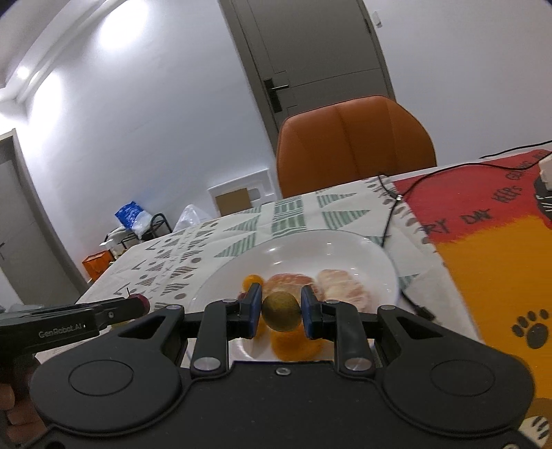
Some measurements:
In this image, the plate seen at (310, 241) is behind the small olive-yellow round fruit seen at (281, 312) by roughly 18.4 cm.
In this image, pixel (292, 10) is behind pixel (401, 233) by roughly 91.5 cm.
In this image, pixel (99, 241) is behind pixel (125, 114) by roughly 53.3 cm.
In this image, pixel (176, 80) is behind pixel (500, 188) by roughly 114.3 cm.
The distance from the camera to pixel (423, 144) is 63.8 cm.
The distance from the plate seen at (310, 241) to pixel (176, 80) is 173.6 cm.
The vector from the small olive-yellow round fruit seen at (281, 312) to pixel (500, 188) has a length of 42.8 cm.
